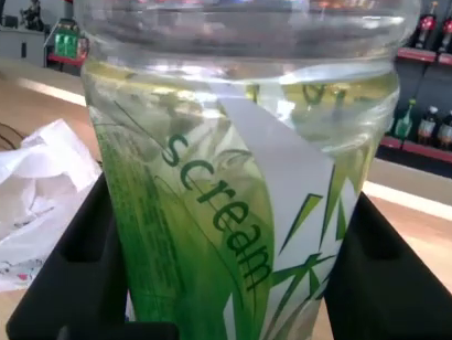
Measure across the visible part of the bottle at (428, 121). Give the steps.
True size ≈ 18.5 cm
Opposite edges: (423, 143), (433, 106)
Size in pixels = sqrt((433 - 423)^2 + (143 - 106)^2) = 38 px
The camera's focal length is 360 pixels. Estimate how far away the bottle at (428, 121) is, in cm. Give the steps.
Distance = focal length * true size / size in pixels = 360 * 18.5 / 38 = 175.3 cm
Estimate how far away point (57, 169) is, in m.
0.624
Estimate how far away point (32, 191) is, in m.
0.605
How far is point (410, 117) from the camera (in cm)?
182.4
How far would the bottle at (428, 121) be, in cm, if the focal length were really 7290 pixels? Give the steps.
Distance = focal length * true size / size in pixels = 7290 * 18.5 / 38 = 3549.1 cm
